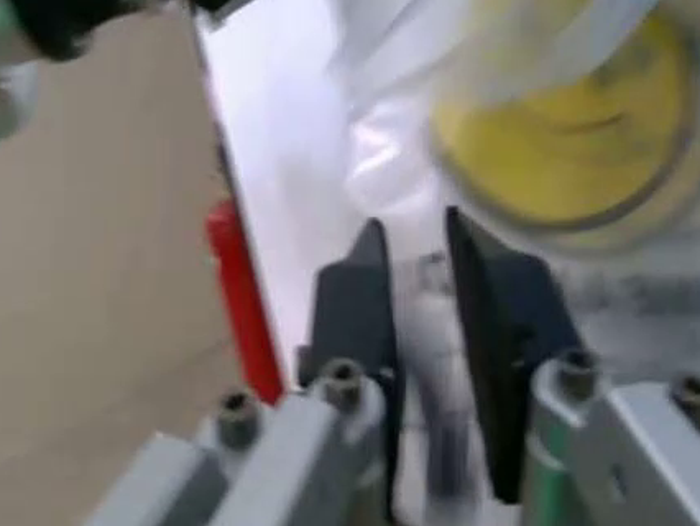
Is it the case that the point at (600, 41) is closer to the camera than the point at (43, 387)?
yes
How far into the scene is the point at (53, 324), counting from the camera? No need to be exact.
2.0 metres
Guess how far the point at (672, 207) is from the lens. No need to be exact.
0.3 metres
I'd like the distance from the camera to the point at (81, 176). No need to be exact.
2.0 metres
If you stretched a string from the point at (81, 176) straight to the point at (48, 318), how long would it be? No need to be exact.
0.4 metres
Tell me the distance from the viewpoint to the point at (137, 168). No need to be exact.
2.1 metres
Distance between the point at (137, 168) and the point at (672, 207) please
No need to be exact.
2.2 metres
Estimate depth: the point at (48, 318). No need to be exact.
2.0 metres
